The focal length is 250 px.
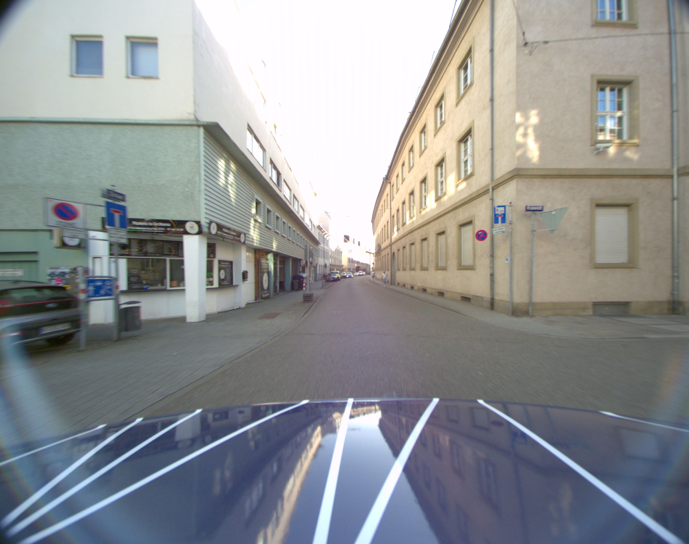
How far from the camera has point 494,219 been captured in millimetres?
8021

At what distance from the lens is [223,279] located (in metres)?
10.9

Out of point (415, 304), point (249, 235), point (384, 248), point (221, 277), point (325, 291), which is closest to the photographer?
point (221, 277)

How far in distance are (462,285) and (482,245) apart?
385cm

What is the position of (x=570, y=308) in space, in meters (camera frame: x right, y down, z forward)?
(7.65, 1.22, 8.34)

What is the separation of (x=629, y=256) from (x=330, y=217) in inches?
2133

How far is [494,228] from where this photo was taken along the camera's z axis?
818cm

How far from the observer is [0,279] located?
27.3 feet

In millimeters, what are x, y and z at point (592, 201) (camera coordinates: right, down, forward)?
(8386, -2394, 8339)

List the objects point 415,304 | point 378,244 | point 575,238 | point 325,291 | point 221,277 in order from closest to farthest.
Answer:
point 575,238 < point 221,277 < point 415,304 < point 325,291 < point 378,244

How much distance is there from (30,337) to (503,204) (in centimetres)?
1272

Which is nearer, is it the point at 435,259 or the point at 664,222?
the point at 664,222

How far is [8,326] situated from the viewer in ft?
15.2

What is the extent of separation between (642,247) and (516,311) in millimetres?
4897

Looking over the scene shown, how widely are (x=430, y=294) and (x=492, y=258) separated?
7.14 meters

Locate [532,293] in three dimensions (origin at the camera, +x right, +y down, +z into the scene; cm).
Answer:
(617, 71, 814)

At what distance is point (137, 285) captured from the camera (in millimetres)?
8602

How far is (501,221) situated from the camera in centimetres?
837

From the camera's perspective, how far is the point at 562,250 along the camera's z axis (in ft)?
27.3

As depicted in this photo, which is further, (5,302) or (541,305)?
(541,305)

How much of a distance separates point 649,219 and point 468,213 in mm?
5694

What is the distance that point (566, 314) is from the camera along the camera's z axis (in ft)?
27.4

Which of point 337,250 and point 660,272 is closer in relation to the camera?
point 660,272
